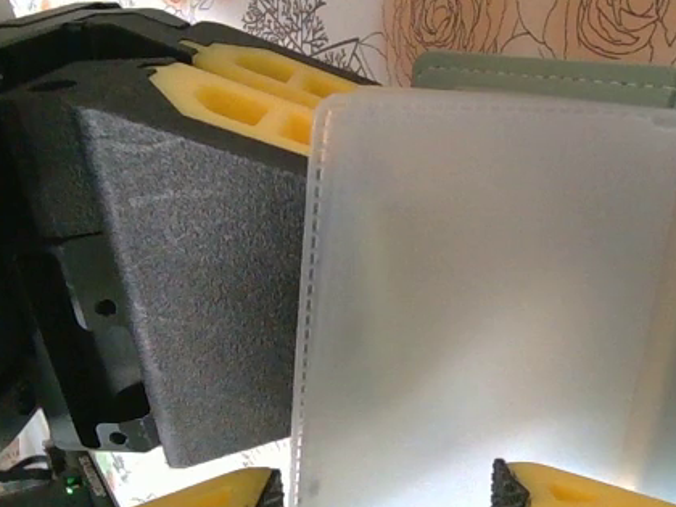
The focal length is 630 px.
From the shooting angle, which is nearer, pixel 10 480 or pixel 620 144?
pixel 620 144

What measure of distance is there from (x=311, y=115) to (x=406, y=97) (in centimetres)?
2.4

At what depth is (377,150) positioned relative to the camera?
0.076 m

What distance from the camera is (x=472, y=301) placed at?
0.277 feet

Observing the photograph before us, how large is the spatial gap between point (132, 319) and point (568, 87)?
0.080 metres

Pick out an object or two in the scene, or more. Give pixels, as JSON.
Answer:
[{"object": "clear sleeve", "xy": [506, 271]}]

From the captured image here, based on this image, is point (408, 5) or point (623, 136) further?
point (408, 5)

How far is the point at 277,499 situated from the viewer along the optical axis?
90mm

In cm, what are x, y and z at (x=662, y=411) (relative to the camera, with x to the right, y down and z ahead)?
(5.1, 2.5, 9.6)

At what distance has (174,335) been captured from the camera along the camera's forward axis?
0.089 metres

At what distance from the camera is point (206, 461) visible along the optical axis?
100 millimetres

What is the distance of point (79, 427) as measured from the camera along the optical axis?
0.353 feet

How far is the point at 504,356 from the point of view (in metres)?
0.088

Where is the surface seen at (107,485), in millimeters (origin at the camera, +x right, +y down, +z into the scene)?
(-154, 155, 430)

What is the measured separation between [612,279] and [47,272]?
0.084 metres

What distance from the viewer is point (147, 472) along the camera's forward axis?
13.71 inches

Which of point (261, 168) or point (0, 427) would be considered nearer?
point (261, 168)
